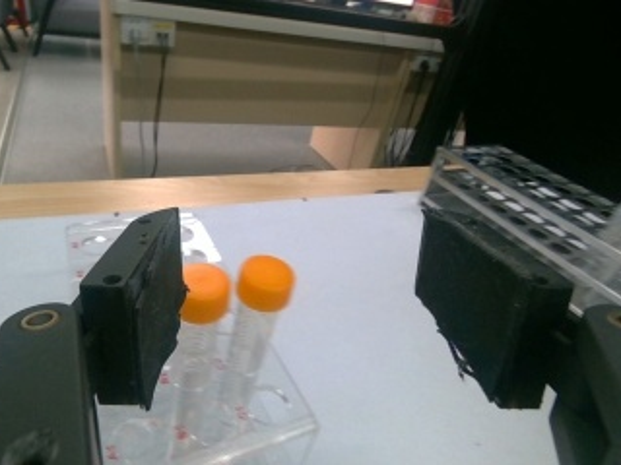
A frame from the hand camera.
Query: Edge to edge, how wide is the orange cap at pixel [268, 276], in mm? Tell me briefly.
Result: In reality, the orange cap at pixel [268, 276] is 19 millimeters wide.
